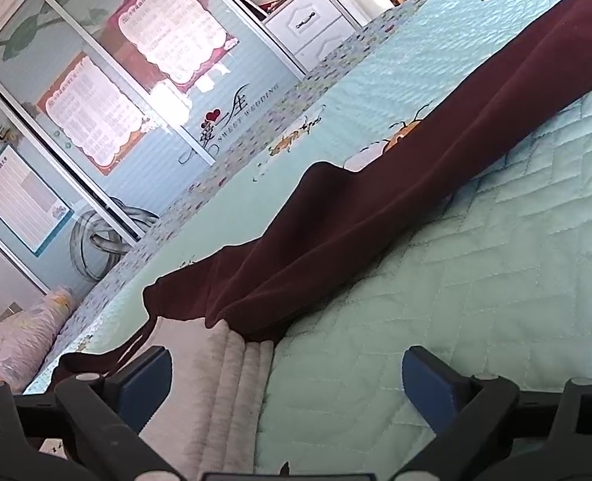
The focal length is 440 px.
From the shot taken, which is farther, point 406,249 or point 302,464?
point 406,249

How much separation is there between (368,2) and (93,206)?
2.345m

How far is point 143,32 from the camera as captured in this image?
7.023ft

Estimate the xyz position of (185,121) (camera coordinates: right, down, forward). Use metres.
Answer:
(-0.599, -0.652, 2.308)

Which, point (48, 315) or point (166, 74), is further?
point (166, 74)

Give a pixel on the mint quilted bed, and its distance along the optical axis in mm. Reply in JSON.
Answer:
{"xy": [585, 277], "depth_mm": 125}

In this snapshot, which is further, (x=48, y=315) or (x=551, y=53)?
(x=48, y=315)

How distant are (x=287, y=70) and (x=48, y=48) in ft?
4.551

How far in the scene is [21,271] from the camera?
7.772 feet

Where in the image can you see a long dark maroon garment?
(437, 123)

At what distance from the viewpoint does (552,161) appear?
17.9cm

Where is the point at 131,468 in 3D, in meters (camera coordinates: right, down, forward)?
(-0.026, 0.035, 0.059)

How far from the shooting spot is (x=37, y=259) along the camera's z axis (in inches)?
92.63

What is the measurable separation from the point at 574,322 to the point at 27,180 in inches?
106.69

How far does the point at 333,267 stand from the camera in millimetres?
230

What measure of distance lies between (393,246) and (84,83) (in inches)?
96.20

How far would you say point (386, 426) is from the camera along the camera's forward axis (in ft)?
0.481

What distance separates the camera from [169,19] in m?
2.146

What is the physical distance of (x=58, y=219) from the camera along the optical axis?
7.615 ft
